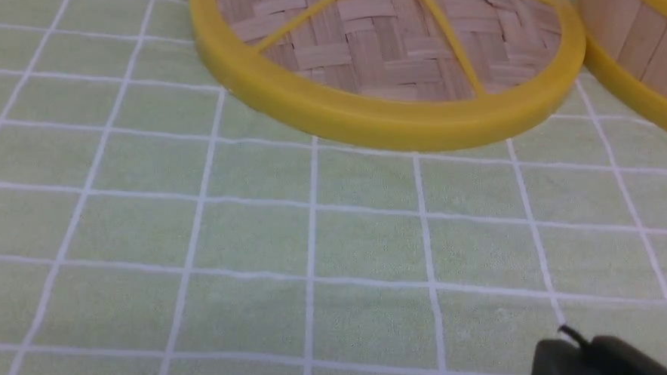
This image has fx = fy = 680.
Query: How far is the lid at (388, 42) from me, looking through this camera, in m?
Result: 0.347 m
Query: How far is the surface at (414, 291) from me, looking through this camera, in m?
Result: 0.261 m
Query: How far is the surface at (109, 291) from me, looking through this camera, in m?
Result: 0.245 m
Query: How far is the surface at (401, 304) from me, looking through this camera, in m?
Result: 0.256 m
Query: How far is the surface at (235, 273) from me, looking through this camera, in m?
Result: 0.257 m
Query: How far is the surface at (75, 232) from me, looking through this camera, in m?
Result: 0.263 m
